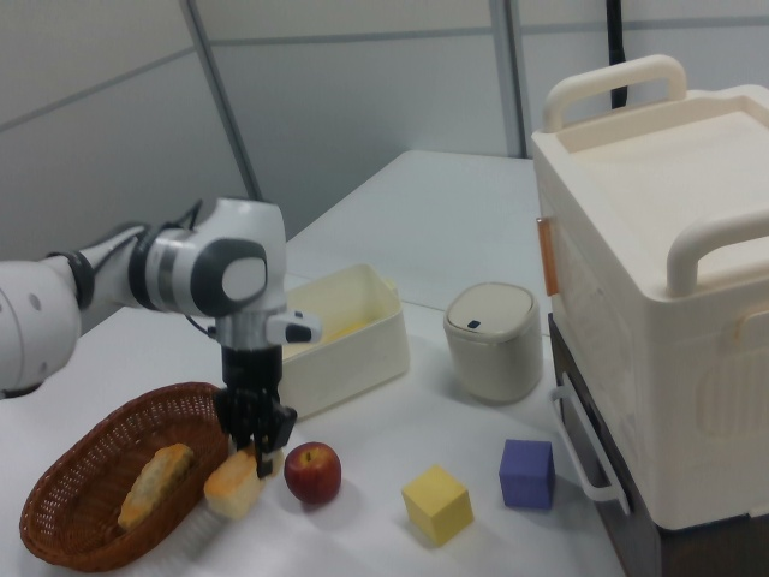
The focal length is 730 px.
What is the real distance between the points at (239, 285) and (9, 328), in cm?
27.4
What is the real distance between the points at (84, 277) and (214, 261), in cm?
13.5
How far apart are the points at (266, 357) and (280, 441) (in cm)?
11.6
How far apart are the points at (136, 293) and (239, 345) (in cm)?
13.6
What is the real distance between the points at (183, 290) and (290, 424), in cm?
23.6
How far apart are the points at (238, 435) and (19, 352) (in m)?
0.42
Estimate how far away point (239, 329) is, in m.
0.87
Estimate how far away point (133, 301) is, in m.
0.82
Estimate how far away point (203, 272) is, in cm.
76.4
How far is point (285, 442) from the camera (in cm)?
92.0
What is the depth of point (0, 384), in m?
0.56
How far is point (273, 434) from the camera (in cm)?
89.8
